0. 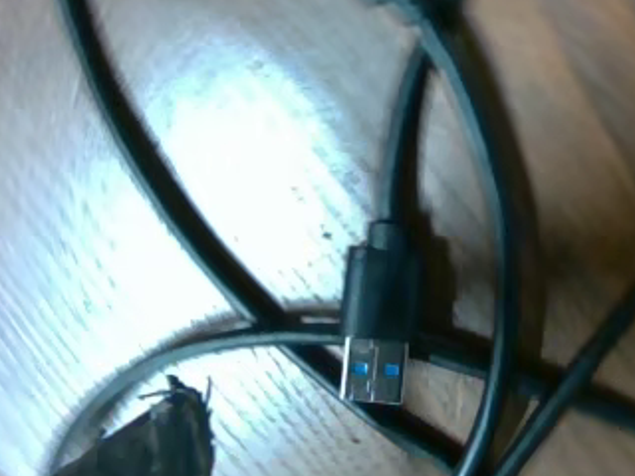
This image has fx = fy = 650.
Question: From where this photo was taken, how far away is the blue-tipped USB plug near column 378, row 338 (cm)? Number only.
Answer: 12.8

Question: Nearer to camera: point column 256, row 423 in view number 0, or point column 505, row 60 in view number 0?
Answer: point column 505, row 60 in view number 0

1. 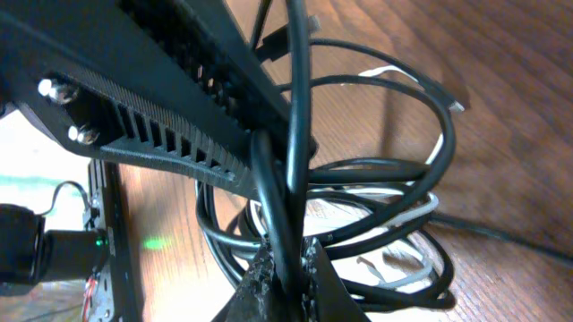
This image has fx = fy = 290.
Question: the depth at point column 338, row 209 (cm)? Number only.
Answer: 21.5

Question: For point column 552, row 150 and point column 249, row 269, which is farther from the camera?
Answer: point column 552, row 150

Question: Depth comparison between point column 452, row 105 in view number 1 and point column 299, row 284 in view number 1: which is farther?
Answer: point column 452, row 105 in view number 1

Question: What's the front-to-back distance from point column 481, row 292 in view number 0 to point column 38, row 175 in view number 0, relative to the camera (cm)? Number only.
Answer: 3.5

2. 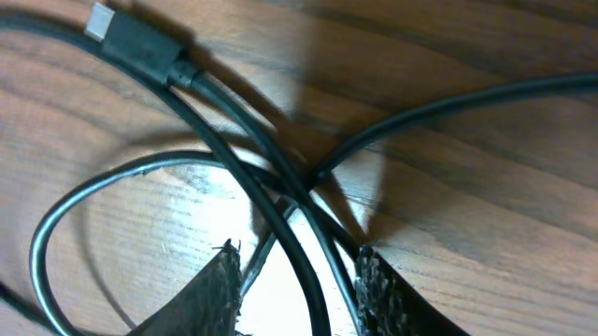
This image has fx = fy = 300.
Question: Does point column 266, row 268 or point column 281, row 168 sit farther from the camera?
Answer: point column 266, row 268

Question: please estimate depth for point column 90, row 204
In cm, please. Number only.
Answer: 11.7

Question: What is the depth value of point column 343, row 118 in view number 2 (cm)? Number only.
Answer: 8.4

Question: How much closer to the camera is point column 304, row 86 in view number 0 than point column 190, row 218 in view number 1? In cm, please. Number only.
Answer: 19.7

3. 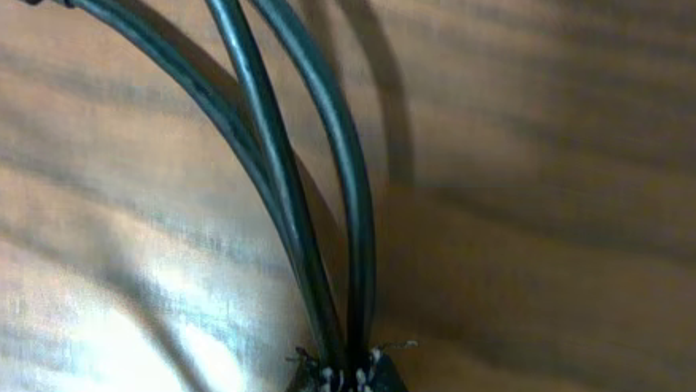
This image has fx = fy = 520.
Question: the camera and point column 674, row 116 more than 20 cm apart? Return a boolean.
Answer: false

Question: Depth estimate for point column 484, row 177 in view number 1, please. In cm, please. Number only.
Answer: 16.4

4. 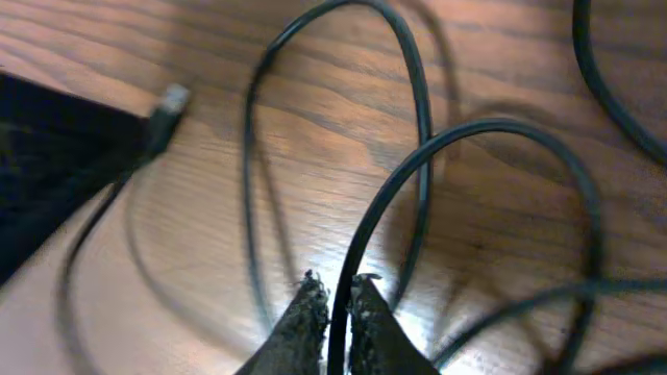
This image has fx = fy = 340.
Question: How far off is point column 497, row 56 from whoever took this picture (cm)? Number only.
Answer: 12.3

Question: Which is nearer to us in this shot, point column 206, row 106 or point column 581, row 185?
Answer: point column 581, row 185

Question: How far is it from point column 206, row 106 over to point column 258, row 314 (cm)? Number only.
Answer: 10.0

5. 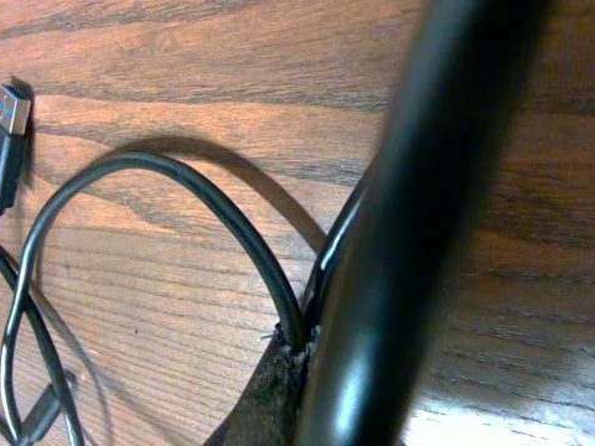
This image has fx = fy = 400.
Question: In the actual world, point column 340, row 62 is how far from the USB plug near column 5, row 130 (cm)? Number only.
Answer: 11.6

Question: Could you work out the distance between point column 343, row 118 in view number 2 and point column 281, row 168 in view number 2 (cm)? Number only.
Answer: 2.3

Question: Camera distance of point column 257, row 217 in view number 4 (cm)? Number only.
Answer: 15.1

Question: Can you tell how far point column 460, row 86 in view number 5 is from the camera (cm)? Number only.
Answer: 6.2

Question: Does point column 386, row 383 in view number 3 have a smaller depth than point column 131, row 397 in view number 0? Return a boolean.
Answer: true

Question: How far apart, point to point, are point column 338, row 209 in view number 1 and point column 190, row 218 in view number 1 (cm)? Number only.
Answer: 18.6

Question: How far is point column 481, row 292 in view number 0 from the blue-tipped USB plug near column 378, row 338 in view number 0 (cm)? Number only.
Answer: 2.2

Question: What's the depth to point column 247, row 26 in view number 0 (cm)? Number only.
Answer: 13.1

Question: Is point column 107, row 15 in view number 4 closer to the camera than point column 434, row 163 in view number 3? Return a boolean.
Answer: false

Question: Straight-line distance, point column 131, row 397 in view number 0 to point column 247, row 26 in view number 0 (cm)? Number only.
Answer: 9.3

